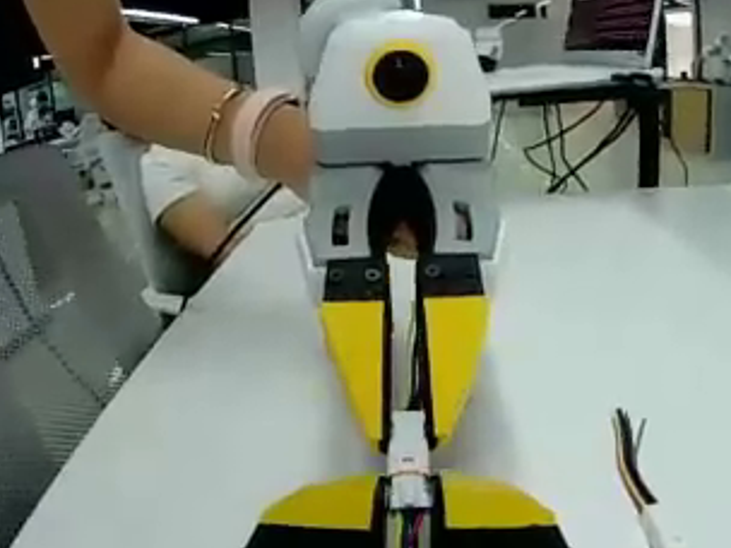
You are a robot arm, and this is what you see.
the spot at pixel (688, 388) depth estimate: 23 cm.
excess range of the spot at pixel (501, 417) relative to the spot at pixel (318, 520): 15 cm.
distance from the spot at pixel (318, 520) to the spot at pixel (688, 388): 22 cm.
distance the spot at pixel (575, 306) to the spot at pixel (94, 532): 32 cm.
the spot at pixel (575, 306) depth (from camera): 33 cm.
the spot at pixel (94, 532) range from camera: 19 cm.
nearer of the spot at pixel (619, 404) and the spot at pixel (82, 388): The spot at pixel (619, 404).
